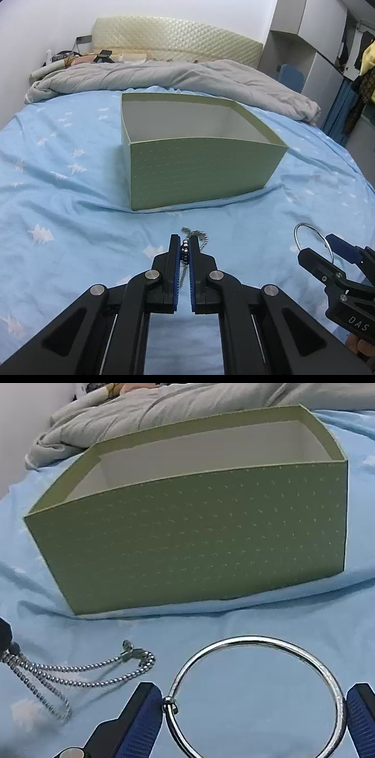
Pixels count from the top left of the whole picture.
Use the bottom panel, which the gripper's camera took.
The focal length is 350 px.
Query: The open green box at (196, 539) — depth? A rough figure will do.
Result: Roughly 248 millimeters
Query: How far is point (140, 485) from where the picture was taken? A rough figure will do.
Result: Roughly 231 millimeters
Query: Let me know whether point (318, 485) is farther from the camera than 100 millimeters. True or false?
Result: True
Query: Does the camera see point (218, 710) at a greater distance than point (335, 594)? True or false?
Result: False
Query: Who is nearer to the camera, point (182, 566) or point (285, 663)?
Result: Point (285, 663)
